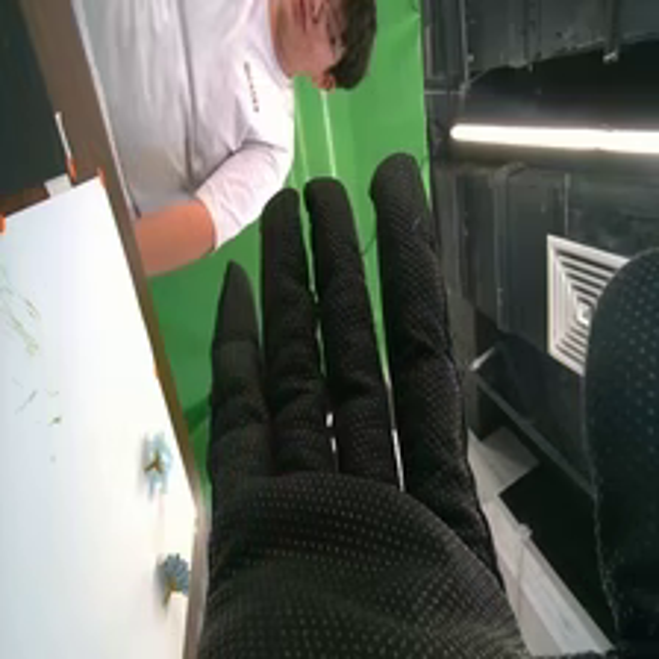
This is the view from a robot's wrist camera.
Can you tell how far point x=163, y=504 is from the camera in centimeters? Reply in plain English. The depth is 38 cm.
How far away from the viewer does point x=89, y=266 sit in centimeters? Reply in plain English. Around 32 cm.
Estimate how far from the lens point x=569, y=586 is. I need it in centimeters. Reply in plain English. Estimated at 229 cm.
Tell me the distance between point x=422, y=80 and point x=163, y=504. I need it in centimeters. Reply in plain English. Roughly 142 cm.
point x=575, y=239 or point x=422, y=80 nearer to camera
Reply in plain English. The closer one is point x=422, y=80.
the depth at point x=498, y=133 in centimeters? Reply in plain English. Estimated at 209 cm.
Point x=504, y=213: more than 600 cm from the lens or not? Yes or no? No.
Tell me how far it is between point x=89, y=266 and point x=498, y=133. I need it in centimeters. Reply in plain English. They're about 228 cm apart.
